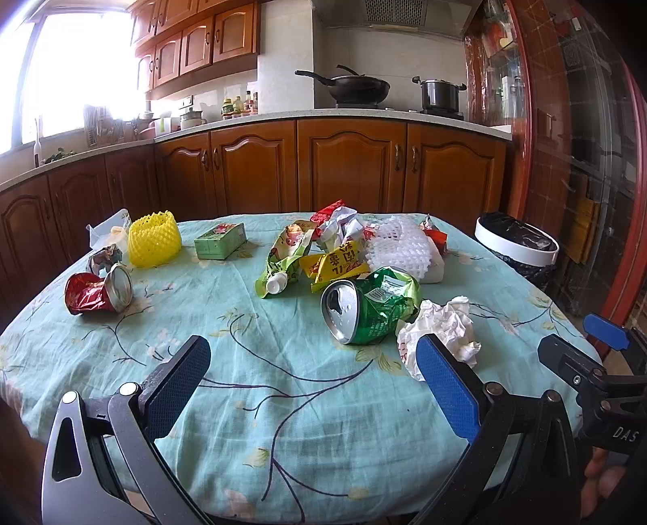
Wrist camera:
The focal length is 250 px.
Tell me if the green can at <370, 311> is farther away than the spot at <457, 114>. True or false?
False.
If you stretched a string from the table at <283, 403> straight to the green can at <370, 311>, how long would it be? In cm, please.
Somewhere around 9.2 cm.
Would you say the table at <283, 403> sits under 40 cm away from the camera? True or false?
True.
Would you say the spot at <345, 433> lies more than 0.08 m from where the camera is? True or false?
True.
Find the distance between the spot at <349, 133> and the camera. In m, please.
Roughly 0.907 m.
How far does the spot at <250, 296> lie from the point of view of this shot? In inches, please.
10.6 in from the camera.
